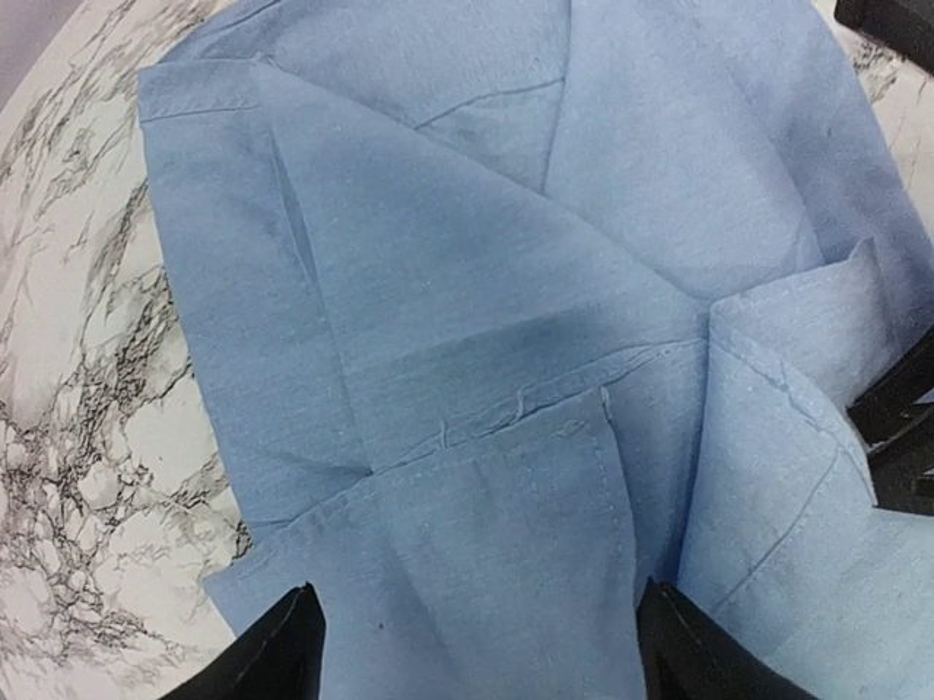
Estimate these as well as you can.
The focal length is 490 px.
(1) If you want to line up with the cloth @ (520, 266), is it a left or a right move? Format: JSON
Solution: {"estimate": "right"}
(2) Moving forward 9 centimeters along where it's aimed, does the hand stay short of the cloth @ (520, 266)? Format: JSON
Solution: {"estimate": false}
